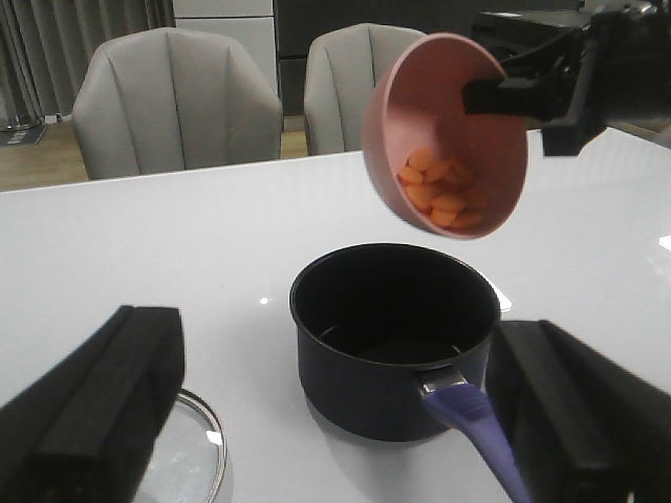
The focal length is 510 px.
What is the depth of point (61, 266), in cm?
60.6
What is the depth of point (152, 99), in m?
1.183
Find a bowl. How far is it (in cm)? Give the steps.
Position in the image: (415, 114)
Edges: (421, 228), (474, 42)
Size in pixels = √((474 − 421)² + (228 − 42)²) = 193 px
True size ≈ 13.1 cm
Distance from the camera = focal length × true size ÷ size in pixels = 510 × 13.1 ÷ 193 = 34.6 cm
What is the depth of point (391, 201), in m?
0.324
